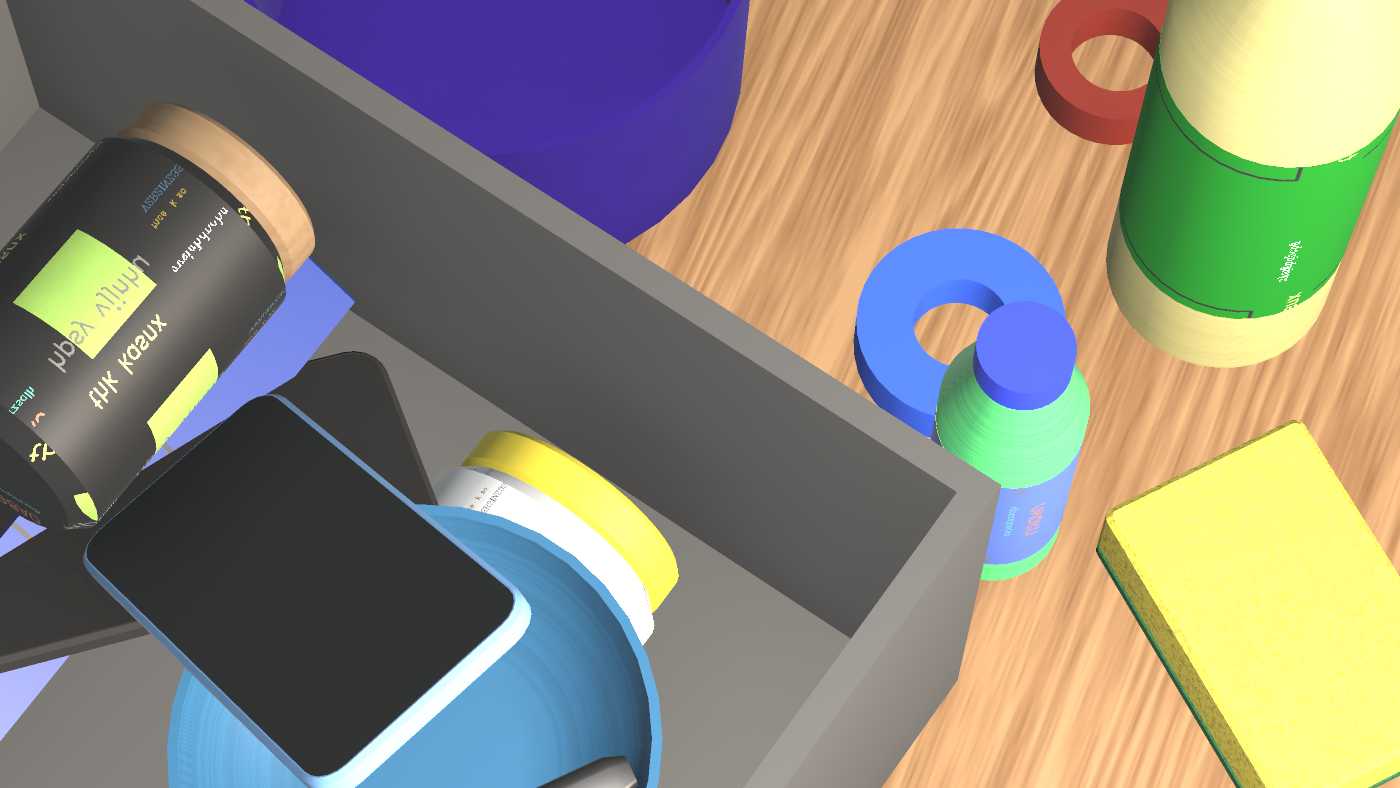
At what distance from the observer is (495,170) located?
3.704 ft

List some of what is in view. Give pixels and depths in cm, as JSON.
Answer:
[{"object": "bottle", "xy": [1018, 426], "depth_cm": 116.0}]

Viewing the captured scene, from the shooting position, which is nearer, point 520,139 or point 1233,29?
point 1233,29

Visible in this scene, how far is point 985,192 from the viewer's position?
131.7 centimetres

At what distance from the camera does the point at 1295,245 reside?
1207 millimetres

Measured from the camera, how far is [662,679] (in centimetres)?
124.4

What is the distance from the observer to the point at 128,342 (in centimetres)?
110.5

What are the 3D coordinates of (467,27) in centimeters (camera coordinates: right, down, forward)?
(-8.0, -12.7, 133.5)

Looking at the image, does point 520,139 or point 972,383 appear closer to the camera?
point 972,383

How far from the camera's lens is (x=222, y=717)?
3.707 feet

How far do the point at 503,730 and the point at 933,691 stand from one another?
150 millimetres

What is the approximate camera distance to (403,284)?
4.065 ft

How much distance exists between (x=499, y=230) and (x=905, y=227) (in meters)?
0.210

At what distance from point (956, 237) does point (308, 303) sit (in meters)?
0.227

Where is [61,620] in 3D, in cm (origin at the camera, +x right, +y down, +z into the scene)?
(-18.9, 6.7, 114.1)

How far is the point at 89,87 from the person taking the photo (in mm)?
1273

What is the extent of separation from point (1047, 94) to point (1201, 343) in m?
0.107

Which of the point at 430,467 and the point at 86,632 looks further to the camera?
the point at 430,467
